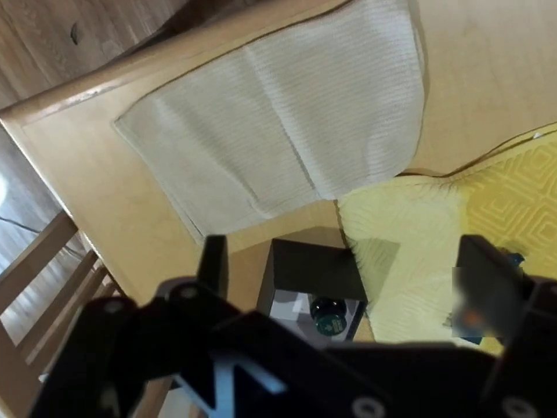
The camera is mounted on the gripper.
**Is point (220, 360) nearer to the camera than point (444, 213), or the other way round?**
point (220, 360)

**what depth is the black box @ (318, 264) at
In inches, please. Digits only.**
23.0

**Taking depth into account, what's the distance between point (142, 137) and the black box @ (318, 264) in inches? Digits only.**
11.2

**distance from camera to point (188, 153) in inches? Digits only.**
21.0

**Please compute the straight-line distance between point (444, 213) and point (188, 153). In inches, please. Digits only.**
13.9

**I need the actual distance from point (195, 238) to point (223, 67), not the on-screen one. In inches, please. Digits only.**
9.6

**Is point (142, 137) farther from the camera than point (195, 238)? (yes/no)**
no

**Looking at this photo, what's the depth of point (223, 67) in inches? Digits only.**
18.9

